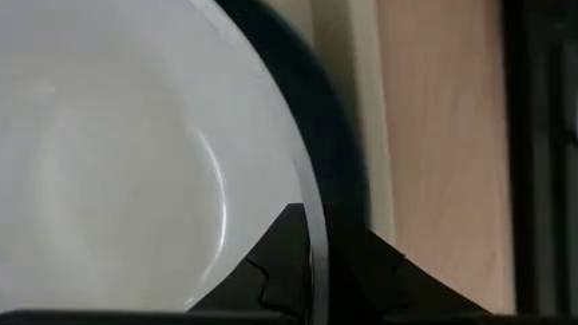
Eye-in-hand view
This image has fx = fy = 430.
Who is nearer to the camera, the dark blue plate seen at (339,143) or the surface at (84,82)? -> the surface at (84,82)
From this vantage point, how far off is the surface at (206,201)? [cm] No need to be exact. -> 14 centimetres
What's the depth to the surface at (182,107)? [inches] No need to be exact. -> 5 inches
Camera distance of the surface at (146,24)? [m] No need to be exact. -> 0.11 metres
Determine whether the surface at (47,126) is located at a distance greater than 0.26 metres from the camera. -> no
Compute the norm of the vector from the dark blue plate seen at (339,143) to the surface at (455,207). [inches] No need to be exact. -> 2 inches
